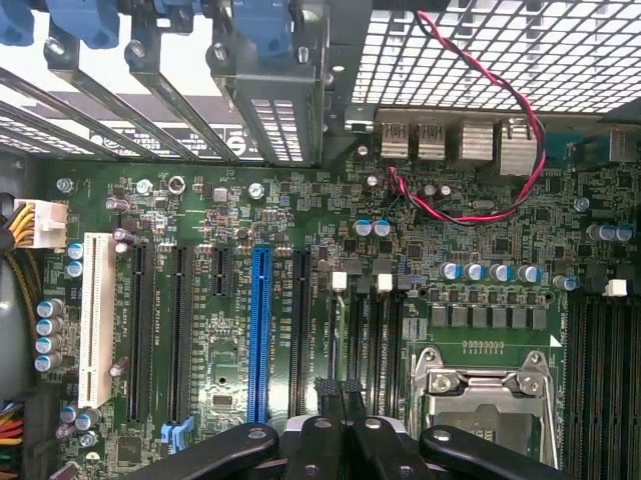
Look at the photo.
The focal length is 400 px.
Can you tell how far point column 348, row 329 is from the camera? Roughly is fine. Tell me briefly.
Approximately 21 cm.
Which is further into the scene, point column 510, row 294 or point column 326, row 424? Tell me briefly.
Point column 510, row 294, by depth.
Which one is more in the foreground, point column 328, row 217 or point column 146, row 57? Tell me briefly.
Point column 146, row 57 is closer to the camera.
